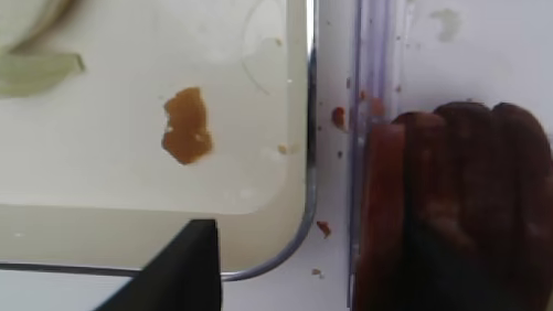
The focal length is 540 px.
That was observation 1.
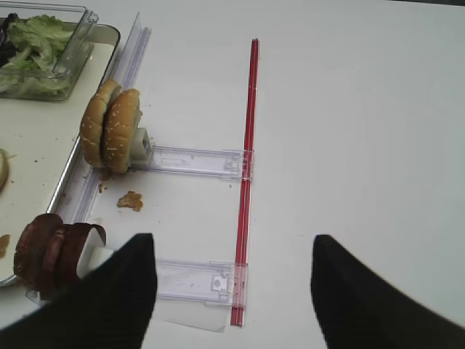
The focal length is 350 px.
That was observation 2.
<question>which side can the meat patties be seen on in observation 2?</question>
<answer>left</answer>
